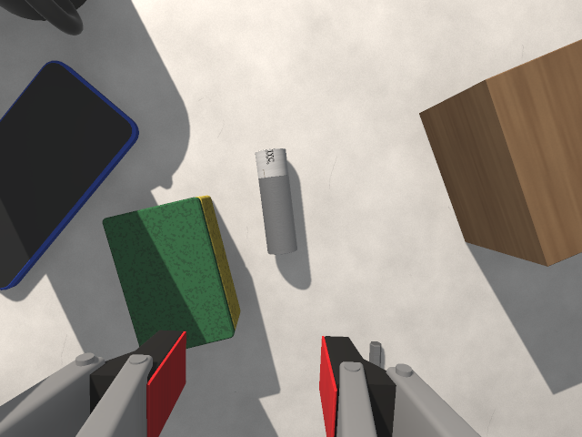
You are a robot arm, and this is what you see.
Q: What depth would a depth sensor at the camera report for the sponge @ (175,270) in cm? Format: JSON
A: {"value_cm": 19.9}
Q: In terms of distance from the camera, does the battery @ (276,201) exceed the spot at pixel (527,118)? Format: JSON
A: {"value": true}
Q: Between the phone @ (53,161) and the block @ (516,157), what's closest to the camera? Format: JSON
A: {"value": "block"}
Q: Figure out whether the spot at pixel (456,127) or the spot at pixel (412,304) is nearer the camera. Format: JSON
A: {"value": "spot at pixel (456,127)"}
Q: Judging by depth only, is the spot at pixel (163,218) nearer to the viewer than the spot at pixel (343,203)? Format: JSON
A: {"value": true}
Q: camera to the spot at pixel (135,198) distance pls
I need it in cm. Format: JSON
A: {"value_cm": 23.3}
